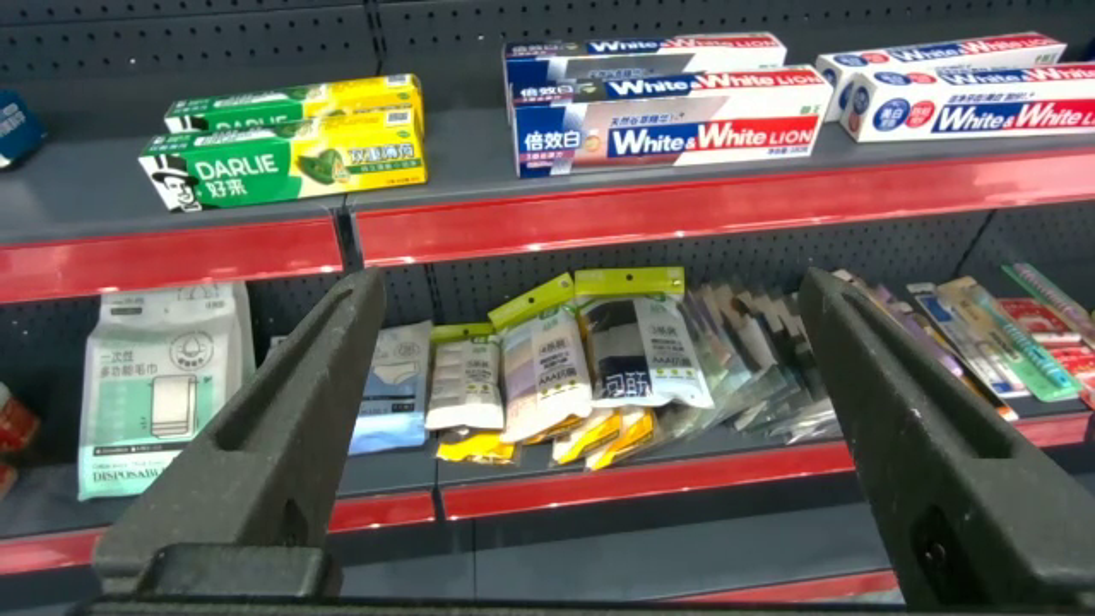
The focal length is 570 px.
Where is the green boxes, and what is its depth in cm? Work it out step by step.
Pixel: (293, 154)
Edges: (149, 177), (421, 146)
Apparent span = √((421 − 149)² + (177 − 146)²) = 274 px
Physical span ≈ 18.5 cm
Distance = focal length × physical span ÷ apparent span = 570 × 18.5 ÷ 274 = 38.5 cm
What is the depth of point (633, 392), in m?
0.65
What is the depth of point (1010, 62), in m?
0.47
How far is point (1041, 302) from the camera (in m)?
0.89
